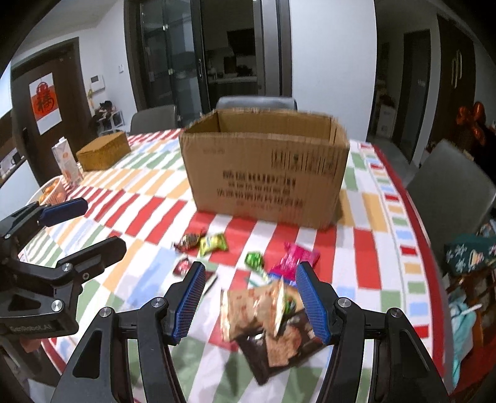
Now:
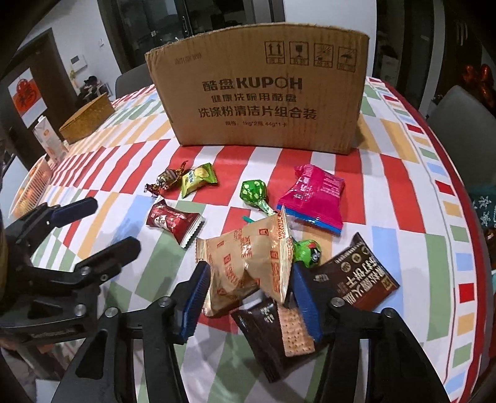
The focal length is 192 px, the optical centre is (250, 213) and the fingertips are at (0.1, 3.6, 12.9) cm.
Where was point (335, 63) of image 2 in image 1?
[320, 171]
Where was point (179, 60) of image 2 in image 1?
[206, 151]
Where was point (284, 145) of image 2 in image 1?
[278, 222]
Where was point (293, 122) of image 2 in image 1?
[286, 208]
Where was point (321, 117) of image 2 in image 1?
[307, 207]
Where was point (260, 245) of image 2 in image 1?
[265, 301]
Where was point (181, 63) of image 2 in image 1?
[208, 153]
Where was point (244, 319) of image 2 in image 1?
[244, 343]
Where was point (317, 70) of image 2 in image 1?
[307, 175]
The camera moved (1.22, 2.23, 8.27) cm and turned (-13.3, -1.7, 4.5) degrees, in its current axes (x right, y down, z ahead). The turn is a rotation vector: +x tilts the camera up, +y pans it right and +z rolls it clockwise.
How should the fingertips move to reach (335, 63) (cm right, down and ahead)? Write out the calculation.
In image 1: (320, 171)
Lens distortion: too large to triangulate
Depth ≈ 11.7 cm
Right of the camera ≈ 7.5 cm
Down from the camera ≈ -13.2 cm
Offset = (right, down, depth) - fingertips = (7.5, -13.2, 11.7) - (0.1, 3.6, 12.9) = (7.4, -16.8, -1.2) cm
If I closed now, would that point be between the fingertips? no
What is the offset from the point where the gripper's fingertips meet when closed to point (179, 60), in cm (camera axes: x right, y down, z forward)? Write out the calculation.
In image 1: (206, 151)
Lens distortion: too large to triangulate
Depth ≈ 14.1 cm
Right of the camera ≈ -7.5 cm
Down from the camera ≈ -15.9 cm
Offset = (right, down, depth) - fingertips = (-7.5, -15.9, 14.1) - (0.1, 3.6, 12.9) = (-7.6, -19.5, 1.2) cm
If I closed now, would that point be between the fingertips? no
